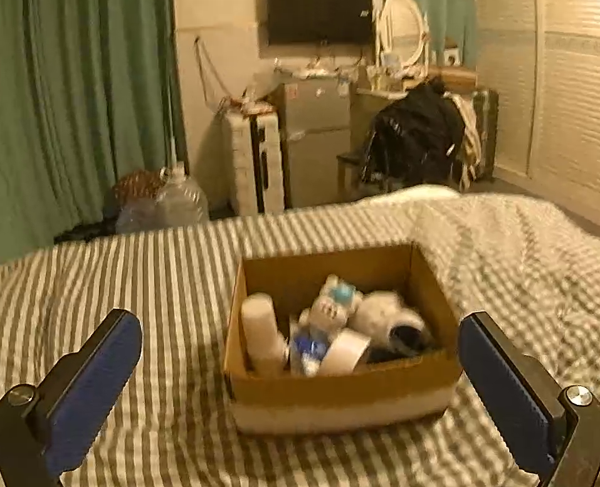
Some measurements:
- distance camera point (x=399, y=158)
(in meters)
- I'd estimate 1.517 meters.
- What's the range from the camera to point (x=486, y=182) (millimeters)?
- 2626 millimeters.
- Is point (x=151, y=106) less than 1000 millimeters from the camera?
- No.
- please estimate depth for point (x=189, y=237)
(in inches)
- It's about 25.9 inches away.
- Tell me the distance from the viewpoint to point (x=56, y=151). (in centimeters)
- 193.7 centimeters.
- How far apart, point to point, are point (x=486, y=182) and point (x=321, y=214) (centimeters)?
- Straight line: 237.4 centimeters.
